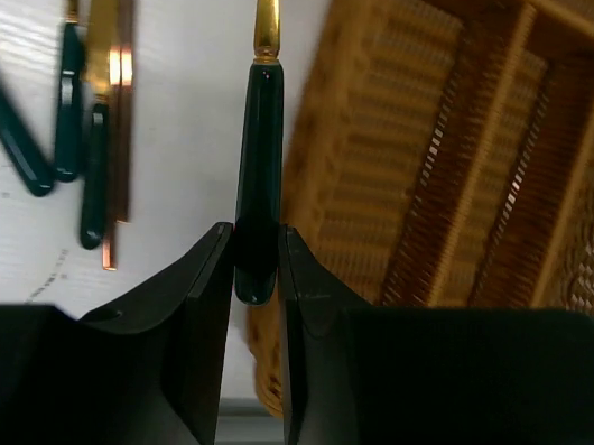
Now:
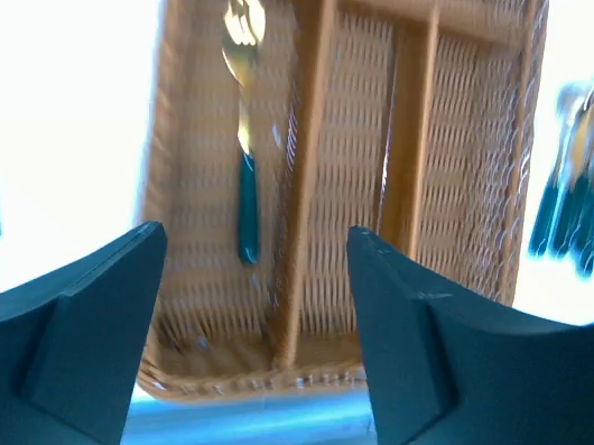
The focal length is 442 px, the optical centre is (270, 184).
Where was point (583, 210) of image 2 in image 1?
out of view
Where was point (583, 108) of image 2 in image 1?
out of view
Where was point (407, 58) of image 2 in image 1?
[566, 95]
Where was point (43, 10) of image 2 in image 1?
out of view
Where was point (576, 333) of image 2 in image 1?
on the gripper
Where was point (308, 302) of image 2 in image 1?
hidden
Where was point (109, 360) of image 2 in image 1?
on the gripper
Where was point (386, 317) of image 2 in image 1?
on the gripper
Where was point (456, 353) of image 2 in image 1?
on the gripper
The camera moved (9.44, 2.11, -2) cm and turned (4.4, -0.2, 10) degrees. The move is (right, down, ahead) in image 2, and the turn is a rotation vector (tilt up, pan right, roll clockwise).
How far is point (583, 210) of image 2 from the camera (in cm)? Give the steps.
Match in image 1: out of view, so can't triangulate
Depth ~ 45.6 cm
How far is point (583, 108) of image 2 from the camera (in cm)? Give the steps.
Match in image 1: out of view, so can't triangulate
Depth ~ 44.6 cm
